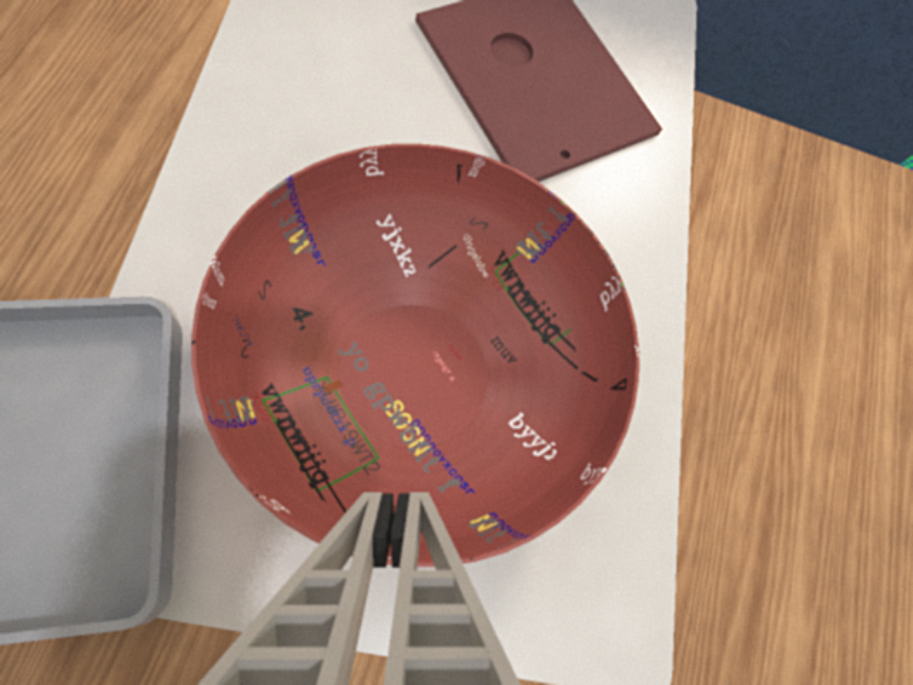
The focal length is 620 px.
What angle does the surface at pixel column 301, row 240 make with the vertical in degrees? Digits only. 38
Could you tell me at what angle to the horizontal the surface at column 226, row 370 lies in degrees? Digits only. 61
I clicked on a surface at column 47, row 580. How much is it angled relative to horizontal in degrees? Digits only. 0
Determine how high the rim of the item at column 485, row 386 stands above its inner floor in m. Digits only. 0.077
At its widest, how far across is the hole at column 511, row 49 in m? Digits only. 0.034
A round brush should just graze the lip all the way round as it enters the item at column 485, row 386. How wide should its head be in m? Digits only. 0.225
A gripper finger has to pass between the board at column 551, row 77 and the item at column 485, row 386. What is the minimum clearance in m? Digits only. 0.067
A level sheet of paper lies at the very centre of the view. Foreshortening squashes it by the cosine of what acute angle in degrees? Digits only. 21
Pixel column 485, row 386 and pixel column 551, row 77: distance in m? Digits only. 0.254
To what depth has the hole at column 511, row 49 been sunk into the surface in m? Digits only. 0.006
